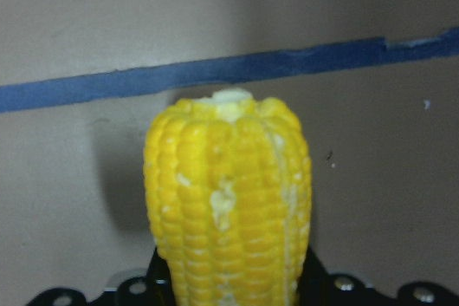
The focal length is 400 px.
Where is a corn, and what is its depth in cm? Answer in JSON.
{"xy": [226, 168], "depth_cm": 10.1}
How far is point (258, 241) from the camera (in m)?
0.104
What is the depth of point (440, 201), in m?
0.152
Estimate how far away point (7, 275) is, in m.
0.160
